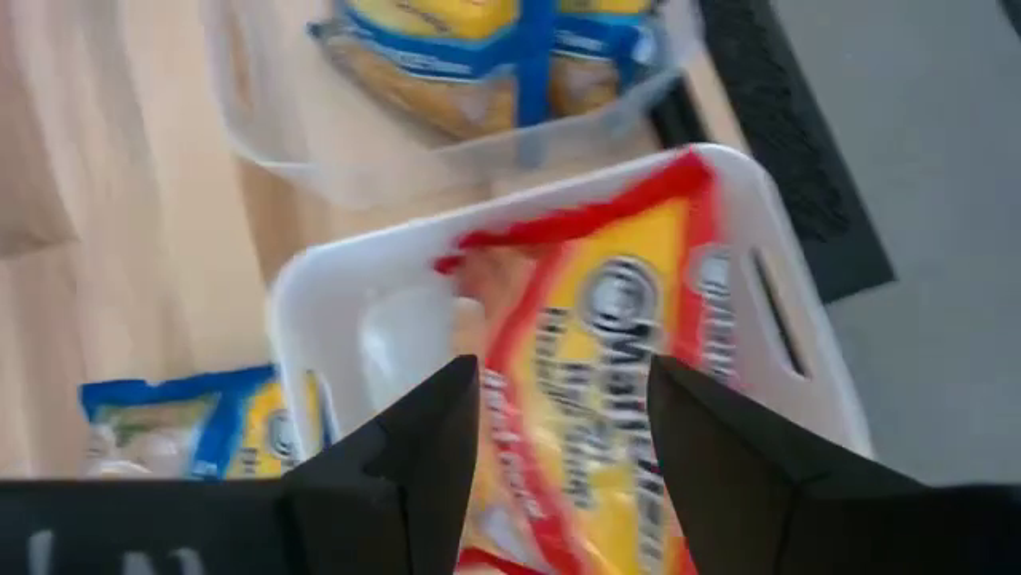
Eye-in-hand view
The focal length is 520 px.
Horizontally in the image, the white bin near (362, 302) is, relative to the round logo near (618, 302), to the left.
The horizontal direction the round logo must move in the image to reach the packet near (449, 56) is left.
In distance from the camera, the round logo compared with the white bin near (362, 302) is closer.
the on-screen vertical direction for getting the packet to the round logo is down
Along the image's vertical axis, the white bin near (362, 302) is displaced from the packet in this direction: down.
